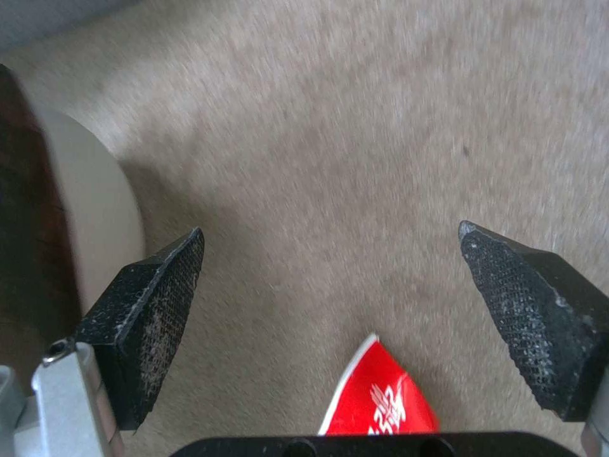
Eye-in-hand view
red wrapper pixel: (381, 400)
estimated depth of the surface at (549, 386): 8 cm
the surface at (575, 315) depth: 7 cm
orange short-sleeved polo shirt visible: 0
